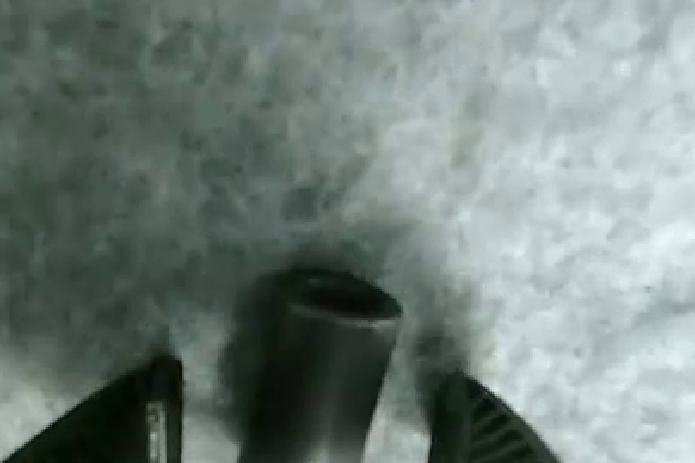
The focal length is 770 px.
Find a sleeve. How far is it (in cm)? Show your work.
Location: (313, 400)
Opposite edges: (251, 387), (372, 417)
Span in the image = √((372 - 251)² + (417 - 387)²) = 125 px
Real span ≈ 1.7 cm
Distance from the camera = focal length × real span / span in the image = 770 × 1.7 / 125 = 10.5 cm
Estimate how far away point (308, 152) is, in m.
0.102
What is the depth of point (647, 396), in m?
0.115
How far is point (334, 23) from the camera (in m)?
0.096
